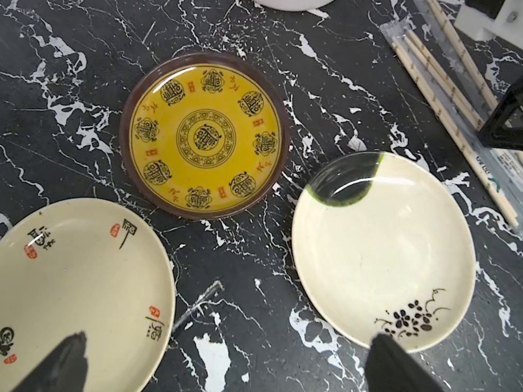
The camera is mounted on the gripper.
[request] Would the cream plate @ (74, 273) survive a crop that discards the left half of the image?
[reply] no
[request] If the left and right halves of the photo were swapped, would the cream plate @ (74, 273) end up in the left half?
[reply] no
